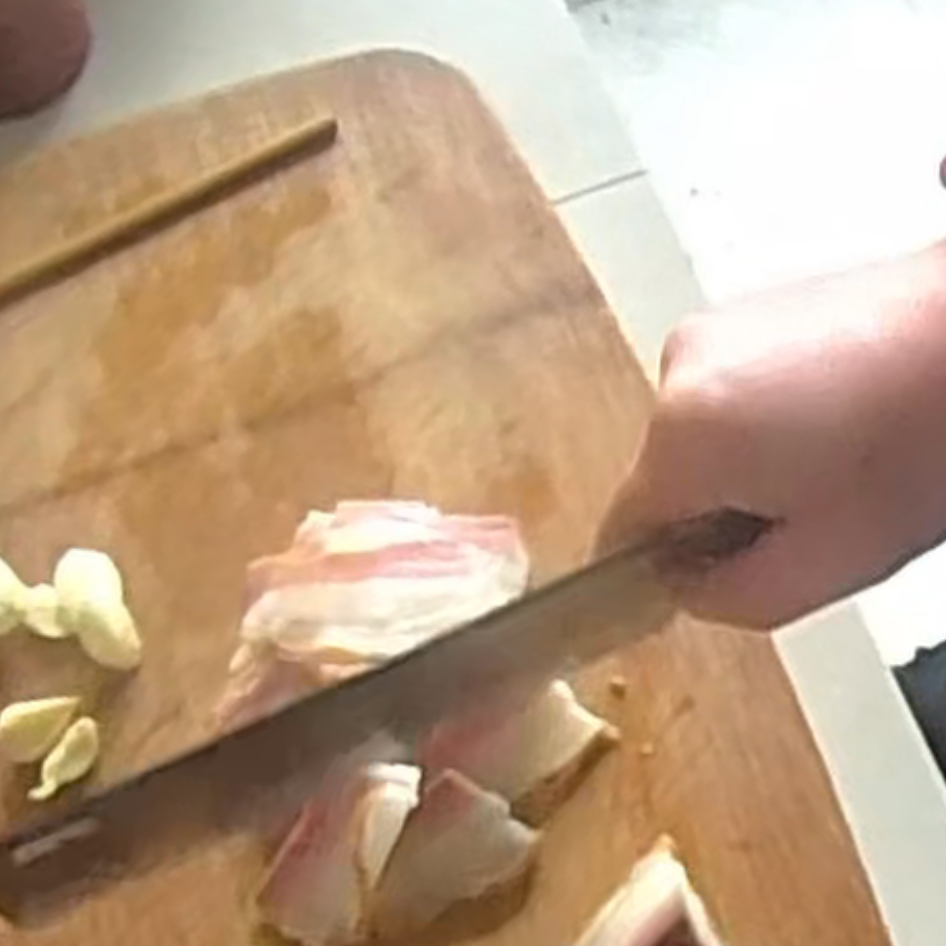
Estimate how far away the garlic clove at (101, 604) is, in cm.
51.2
